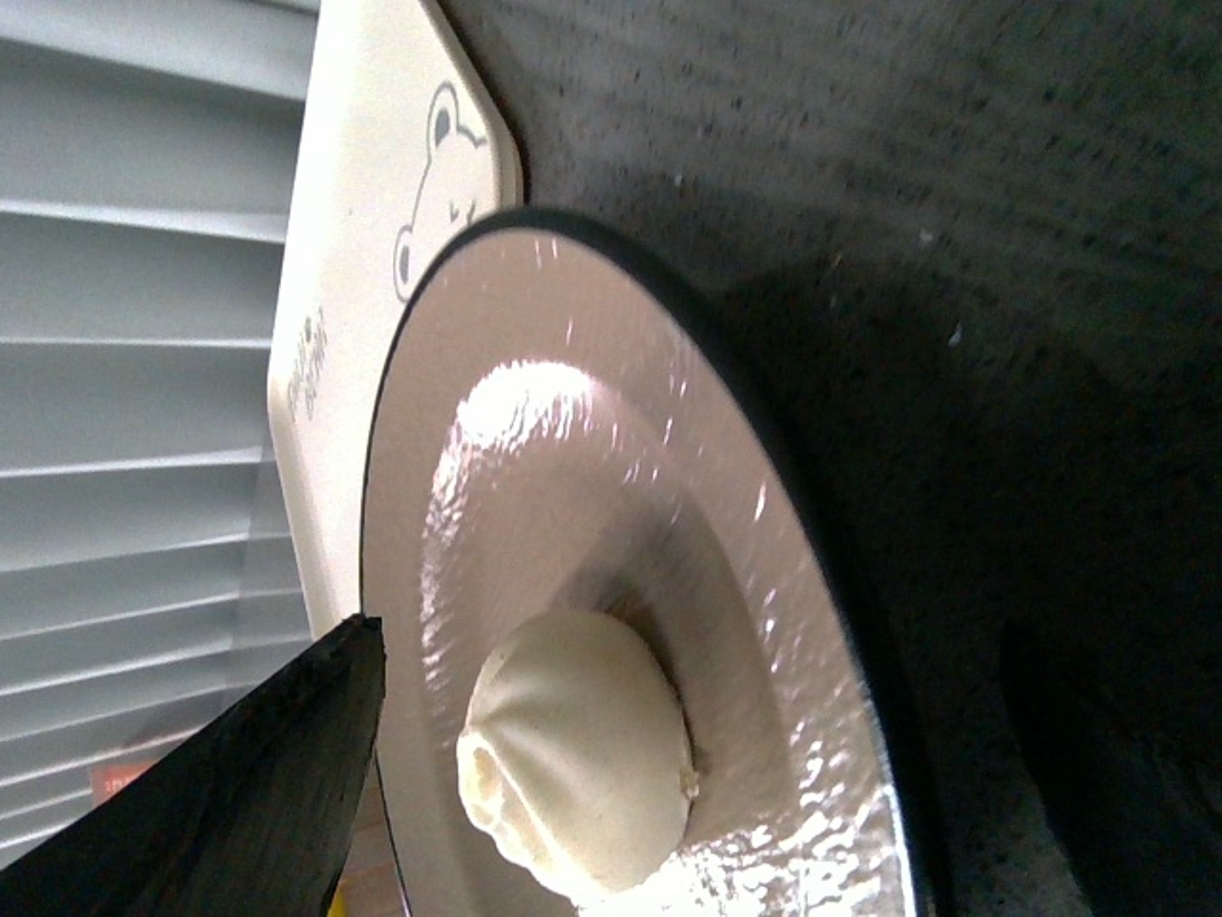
The physical width of the bun comes out to 5.4 centimetres.
When the bun and the plate are compared by camera distance, the farther is the plate.
